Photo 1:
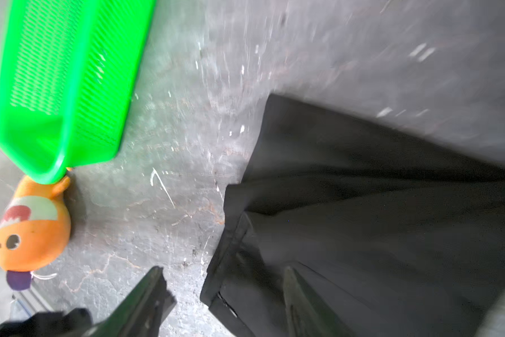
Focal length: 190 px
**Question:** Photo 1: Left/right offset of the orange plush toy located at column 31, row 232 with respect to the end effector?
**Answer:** 31.8 cm left.

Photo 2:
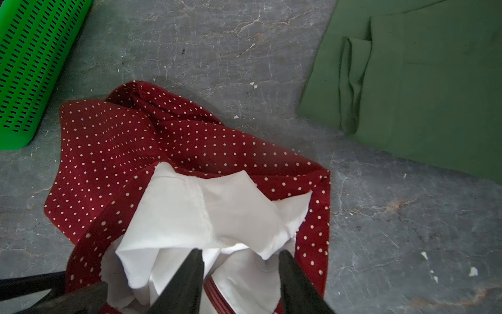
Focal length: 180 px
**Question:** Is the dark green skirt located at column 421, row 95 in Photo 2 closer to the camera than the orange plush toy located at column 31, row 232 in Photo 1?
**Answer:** Yep.

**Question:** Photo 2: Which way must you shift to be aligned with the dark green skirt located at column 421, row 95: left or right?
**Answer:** Right.

